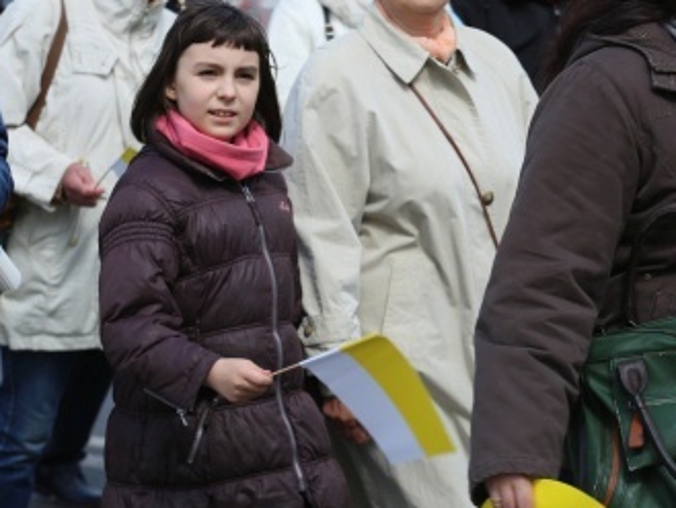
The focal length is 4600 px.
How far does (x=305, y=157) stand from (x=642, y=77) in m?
2.74

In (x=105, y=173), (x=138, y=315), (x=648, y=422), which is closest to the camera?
(x=648, y=422)

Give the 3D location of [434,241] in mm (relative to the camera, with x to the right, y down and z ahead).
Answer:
(210, -27, 10026)

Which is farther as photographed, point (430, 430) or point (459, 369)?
point (459, 369)

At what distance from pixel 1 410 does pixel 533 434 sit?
19.2ft

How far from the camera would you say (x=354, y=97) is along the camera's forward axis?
10.0 meters

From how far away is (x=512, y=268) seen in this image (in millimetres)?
7164

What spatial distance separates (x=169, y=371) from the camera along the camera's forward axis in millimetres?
8849

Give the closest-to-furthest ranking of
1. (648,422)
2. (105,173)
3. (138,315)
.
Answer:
1. (648,422)
2. (138,315)
3. (105,173)

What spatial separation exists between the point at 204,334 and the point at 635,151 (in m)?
2.10

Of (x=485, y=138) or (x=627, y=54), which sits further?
(x=485, y=138)

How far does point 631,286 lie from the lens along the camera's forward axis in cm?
719

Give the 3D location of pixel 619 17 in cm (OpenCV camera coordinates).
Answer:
(46, -39, 750)

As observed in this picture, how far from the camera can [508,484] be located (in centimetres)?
702

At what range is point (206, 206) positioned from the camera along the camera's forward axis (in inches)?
360

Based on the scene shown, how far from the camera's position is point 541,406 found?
696 centimetres

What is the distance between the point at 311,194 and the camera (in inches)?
388

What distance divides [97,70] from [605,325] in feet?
17.3

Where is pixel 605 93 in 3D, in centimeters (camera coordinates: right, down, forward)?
(42, -25, 720)

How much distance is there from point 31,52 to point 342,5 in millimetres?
893

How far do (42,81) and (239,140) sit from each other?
299 centimetres

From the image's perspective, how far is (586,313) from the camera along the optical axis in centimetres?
706

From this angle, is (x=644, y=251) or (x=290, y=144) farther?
(x=290, y=144)
